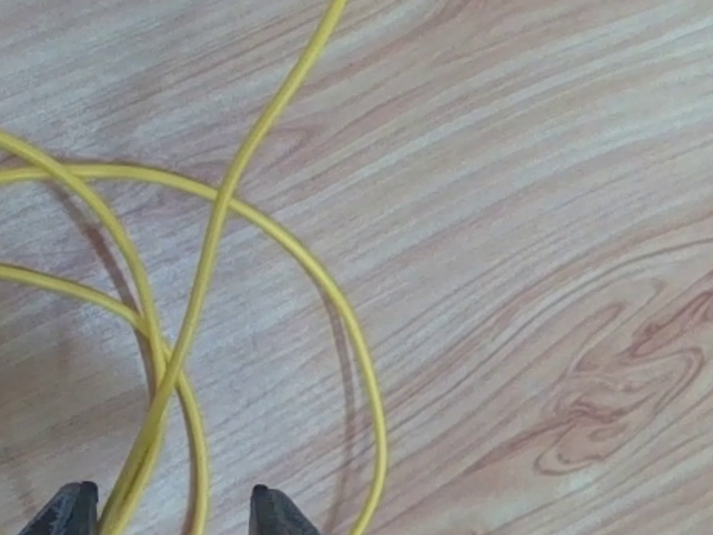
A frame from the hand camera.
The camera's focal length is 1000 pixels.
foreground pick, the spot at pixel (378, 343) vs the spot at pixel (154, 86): The spot at pixel (154, 86).
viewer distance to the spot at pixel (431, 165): 181 millimeters.
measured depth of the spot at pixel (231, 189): 160 millimeters.
